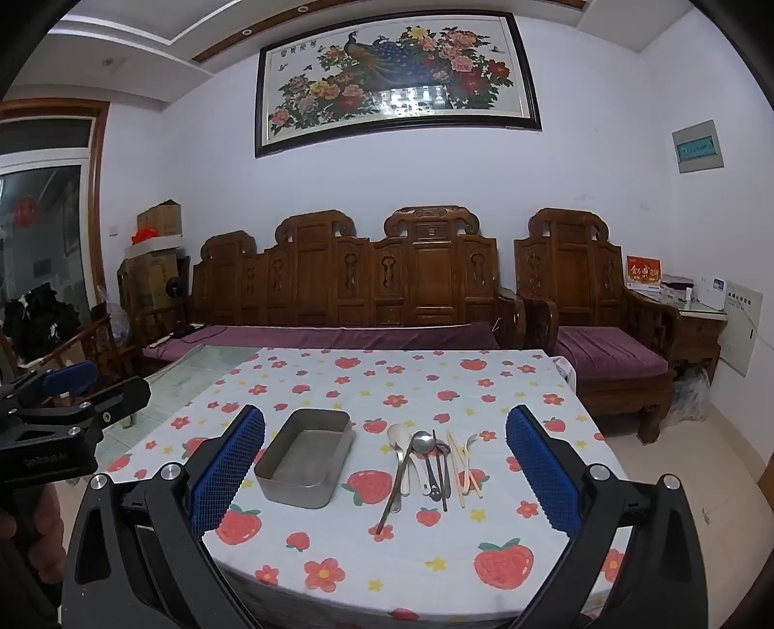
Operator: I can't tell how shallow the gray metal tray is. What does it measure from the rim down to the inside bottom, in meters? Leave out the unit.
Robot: 0.051
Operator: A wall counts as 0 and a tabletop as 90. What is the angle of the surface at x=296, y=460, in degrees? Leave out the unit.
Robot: 89
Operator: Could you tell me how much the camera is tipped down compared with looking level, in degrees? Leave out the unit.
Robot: 15
